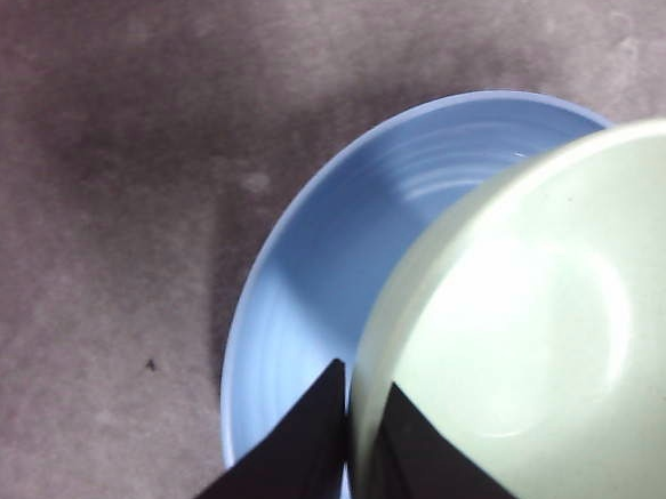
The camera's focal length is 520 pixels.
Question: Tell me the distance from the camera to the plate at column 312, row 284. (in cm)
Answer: It's 17 cm away.

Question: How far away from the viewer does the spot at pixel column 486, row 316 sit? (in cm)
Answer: About 16 cm from the camera.

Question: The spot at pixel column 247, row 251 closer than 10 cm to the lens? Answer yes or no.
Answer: no

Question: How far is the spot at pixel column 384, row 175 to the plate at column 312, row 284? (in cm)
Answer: About 5 cm, straight-line.

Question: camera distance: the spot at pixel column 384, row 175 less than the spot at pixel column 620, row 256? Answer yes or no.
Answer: no

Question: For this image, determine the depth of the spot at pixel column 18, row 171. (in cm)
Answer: I'd estimate 16 cm.

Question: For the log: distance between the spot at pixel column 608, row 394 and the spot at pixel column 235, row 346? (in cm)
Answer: It comes to 12 cm.

